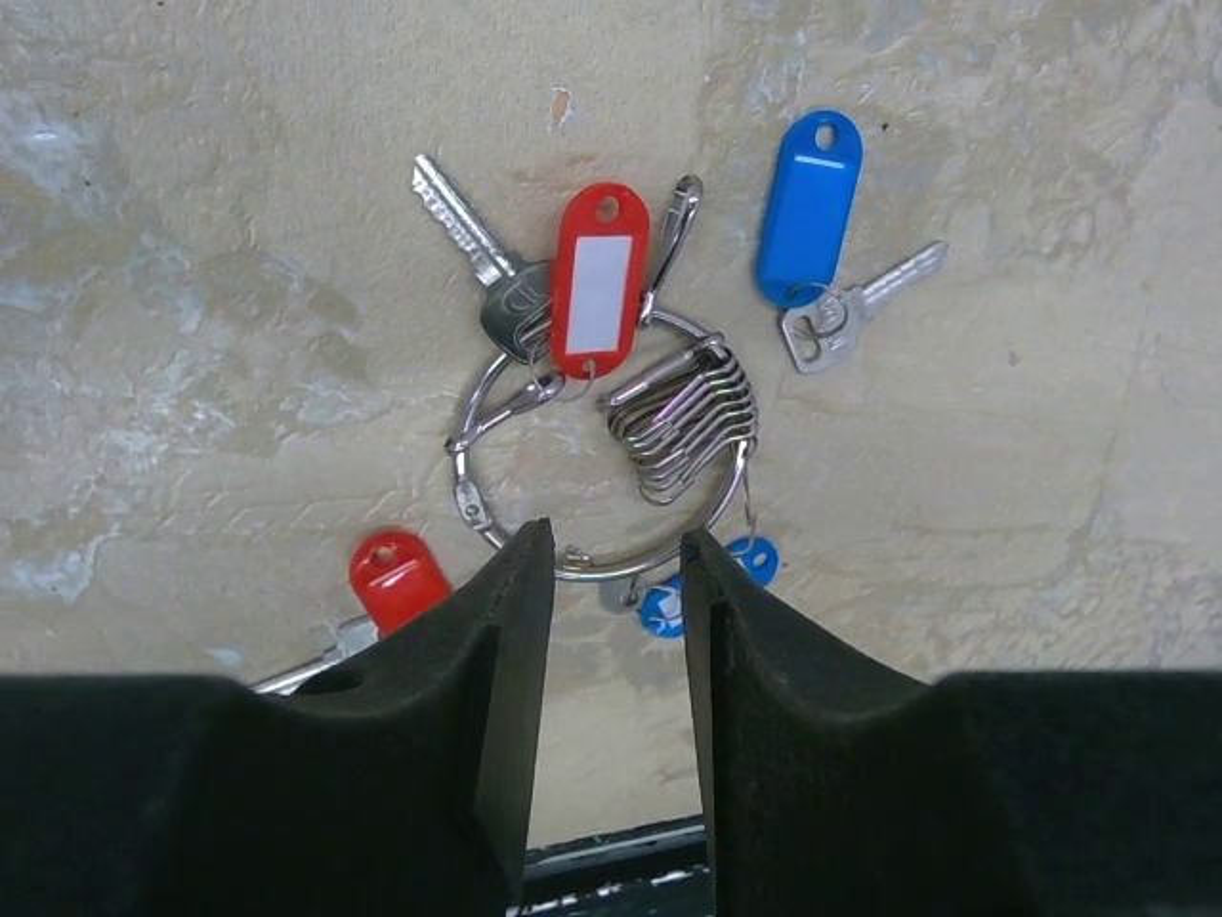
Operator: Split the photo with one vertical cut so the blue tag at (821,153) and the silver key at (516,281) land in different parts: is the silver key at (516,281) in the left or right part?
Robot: Left.
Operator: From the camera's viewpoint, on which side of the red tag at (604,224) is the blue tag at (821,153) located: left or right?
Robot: Right.
